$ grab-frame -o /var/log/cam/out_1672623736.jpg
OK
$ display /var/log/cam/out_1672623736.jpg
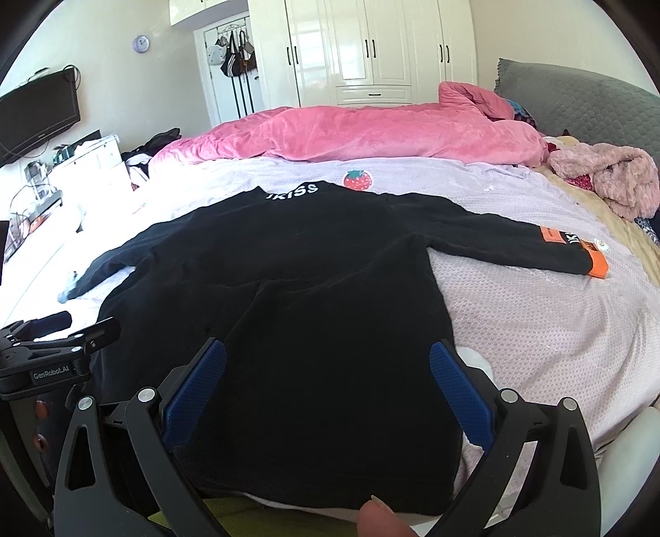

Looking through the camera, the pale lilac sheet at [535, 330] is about 17.6 cm away.
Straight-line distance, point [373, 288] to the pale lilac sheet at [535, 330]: 17.3 cm.
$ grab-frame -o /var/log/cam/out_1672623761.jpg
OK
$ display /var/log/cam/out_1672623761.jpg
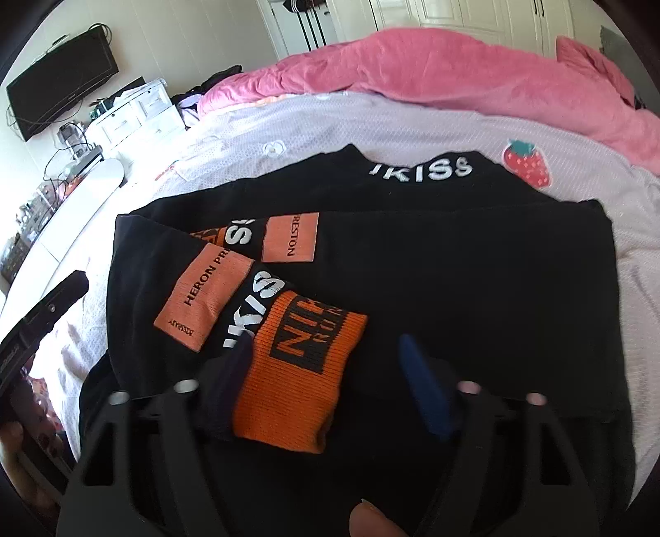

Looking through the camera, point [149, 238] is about 16.7 cm away.
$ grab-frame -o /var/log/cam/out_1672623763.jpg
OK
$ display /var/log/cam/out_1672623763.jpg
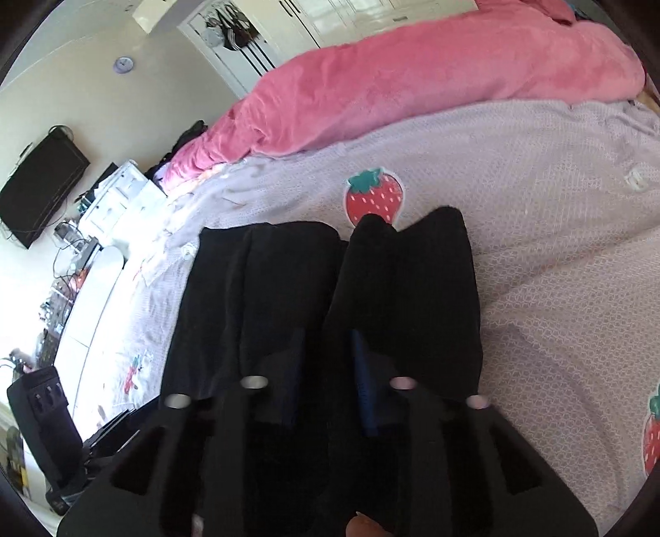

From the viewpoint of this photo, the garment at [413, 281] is 13.2 cm away.
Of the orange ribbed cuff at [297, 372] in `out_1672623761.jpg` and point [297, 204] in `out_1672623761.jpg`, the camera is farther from point [297, 204] in `out_1672623761.jpg`.
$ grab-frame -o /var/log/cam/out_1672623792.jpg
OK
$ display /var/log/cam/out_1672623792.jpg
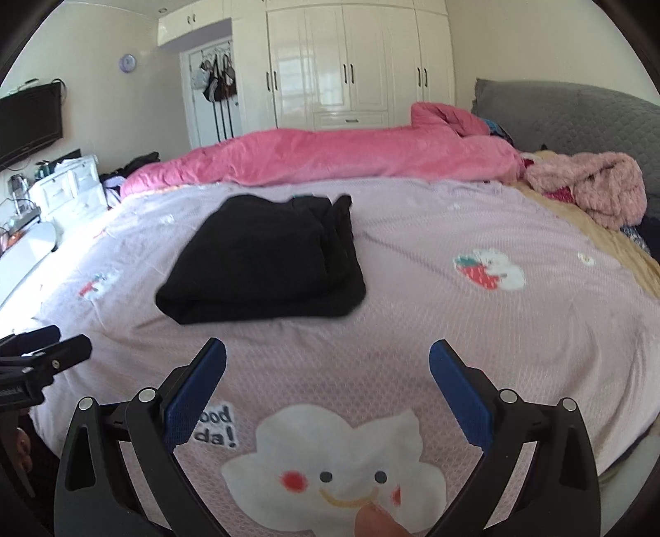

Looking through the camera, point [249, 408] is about 14.6 cm away.
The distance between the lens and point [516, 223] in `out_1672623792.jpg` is 34.5 cm.
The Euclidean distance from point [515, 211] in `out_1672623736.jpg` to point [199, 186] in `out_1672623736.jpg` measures 70.6 cm.
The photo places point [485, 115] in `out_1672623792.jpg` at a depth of 135.6 cm.
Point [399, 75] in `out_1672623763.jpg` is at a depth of 20.9 cm.
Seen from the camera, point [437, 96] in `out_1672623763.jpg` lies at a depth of 21.0 cm.
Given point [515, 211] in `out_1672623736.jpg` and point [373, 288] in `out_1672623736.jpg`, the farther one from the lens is point [515, 211] in `out_1672623736.jpg`.
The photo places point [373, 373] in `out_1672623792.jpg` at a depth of 16.3 cm.
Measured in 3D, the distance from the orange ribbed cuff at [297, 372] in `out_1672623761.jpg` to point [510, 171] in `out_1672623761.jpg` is 25.9 cm.
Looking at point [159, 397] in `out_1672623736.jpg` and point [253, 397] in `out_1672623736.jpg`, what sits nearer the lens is point [159, 397] in `out_1672623736.jpg`.
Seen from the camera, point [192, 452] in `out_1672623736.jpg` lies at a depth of 13.0 cm.
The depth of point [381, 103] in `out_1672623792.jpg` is 220.0 cm.
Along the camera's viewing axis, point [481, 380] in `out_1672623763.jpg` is 10.6 cm out.
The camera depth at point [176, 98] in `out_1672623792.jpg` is 228.8 cm.
